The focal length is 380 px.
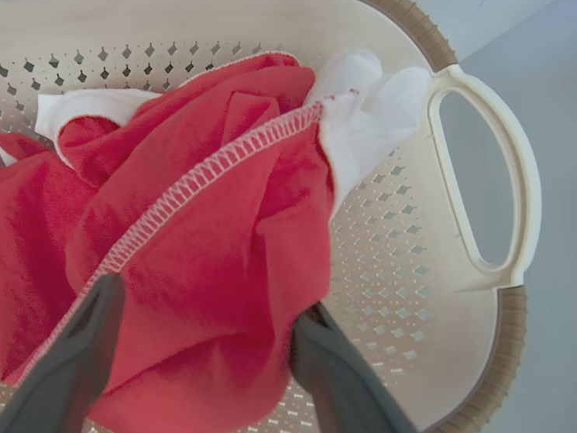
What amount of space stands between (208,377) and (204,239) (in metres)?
0.038

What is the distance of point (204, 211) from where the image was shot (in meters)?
0.095

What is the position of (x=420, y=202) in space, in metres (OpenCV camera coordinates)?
(0.069, -0.007, 0.221)

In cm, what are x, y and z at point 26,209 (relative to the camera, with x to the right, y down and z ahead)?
(-11.3, -0.3, 14.6)

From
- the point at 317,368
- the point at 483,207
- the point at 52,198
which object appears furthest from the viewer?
the point at 483,207

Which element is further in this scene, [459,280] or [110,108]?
[459,280]

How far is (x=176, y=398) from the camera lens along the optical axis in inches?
4.02

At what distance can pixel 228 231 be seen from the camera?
96 mm

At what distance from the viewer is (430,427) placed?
0.176 meters

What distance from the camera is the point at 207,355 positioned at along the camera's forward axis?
3.98 inches

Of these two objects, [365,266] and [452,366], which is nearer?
[452,366]

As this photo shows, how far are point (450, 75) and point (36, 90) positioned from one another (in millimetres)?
198

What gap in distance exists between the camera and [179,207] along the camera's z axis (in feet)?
0.312

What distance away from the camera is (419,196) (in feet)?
0.724

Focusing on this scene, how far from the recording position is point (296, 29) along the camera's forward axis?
0.626ft

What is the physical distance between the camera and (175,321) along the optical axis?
0.318 ft

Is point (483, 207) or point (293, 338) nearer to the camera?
point (293, 338)

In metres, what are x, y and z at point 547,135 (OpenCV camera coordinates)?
(0.261, -0.084, 0.438)

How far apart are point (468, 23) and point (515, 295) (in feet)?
0.663

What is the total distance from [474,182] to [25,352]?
1.227 feet

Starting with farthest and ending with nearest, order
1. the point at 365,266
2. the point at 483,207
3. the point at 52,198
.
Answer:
1. the point at 483,207
2. the point at 365,266
3. the point at 52,198

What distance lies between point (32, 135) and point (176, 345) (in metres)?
0.140

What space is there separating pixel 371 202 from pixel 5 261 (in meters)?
0.197
